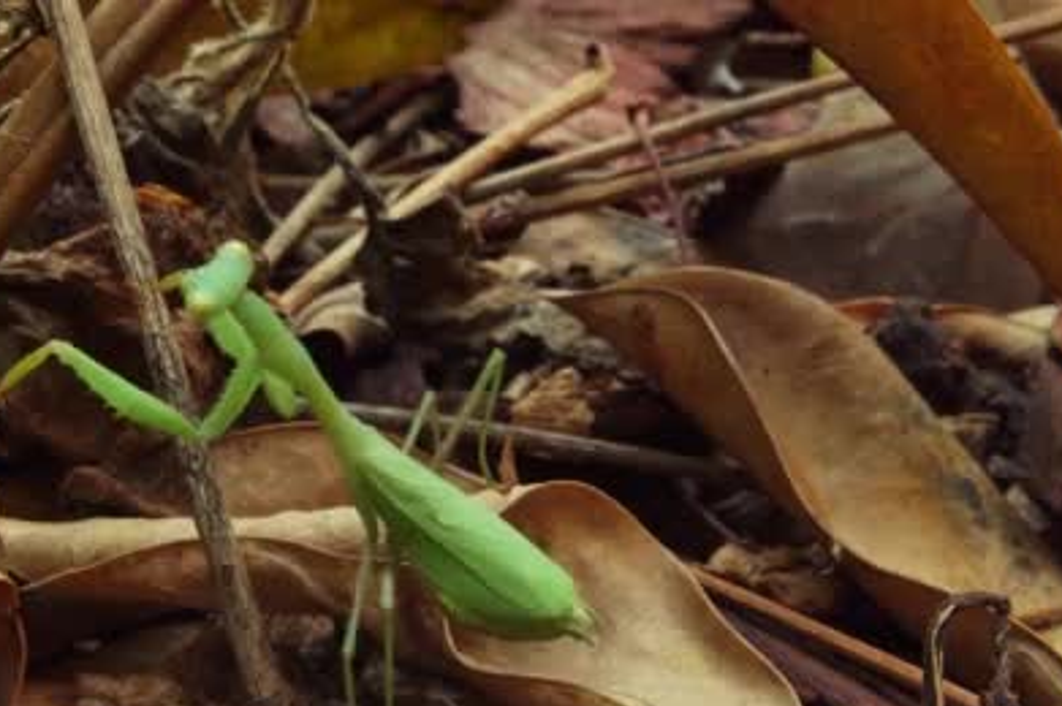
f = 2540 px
the depth at the thin stick located at <574, 449> (millimetres)? Return JSON. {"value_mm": 246}
Tell me the distance from the viewpoint to the curled dry leaf located at <547, 688>. Measure in millimetres. Return JSON. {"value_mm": 204}
What's the depth to the pale dried stalk located at <460, 175> (millimetres)? Return JSON. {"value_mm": 271}
Looking at this photo, what's the depth of the green praying mantis (millimetres)? Return JSON. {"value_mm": 221}
closer one? the point at <609, 620> / the point at <425, 240>
Return JSON. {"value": "point at <609, 620>"}
Camera distance of the dried stem located at <691, 169> (millimetres)? Return JSON. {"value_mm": 284}
